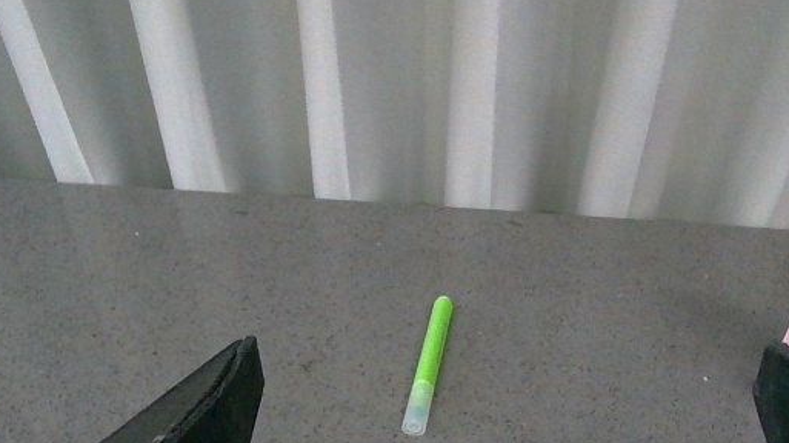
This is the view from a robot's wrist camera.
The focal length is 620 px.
Q1. Which way in the onboard image, up or down, gets the tool pointing at the green marker?
A1. down

Q2. How much lateral travel brings the tool tip in line with the green marker (mm)? Digits only. Positive means right.
A2. -27

Q3. distance from camera to the green marker (mm)? Digits only.
A3. 412

